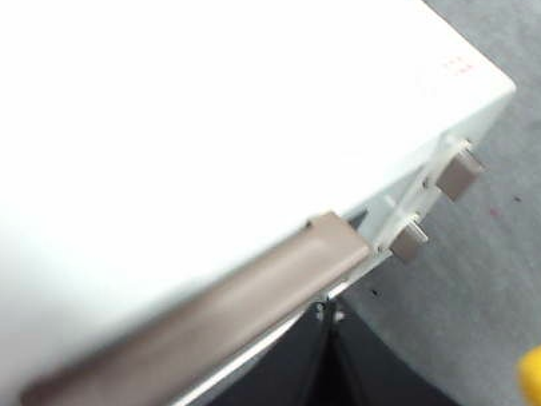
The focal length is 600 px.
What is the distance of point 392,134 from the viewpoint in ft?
0.901

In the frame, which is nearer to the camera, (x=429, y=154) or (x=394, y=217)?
(x=429, y=154)

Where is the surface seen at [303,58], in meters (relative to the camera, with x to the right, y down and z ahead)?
(0.016, -0.070, 0.292)

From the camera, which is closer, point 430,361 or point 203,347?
point 203,347

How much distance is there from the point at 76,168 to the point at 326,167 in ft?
0.319

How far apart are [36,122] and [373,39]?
0.553 ft

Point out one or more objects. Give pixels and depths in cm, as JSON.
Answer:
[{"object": "handle", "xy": [199, 327], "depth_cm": 21.4}]

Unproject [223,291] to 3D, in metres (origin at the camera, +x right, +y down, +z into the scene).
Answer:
(-0.017, 0.032, 0.224)

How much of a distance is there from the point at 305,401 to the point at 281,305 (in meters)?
0.136

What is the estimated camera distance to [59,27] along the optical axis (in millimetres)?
270

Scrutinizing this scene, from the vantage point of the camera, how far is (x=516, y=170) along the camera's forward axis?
581mm

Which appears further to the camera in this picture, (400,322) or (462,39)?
(400,322)

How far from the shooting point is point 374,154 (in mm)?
265

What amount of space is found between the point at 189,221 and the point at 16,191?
0.059m

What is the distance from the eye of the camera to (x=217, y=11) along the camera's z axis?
0.299 m

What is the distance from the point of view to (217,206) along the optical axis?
233mm

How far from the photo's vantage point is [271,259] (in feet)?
0.773

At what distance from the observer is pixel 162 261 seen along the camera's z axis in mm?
215
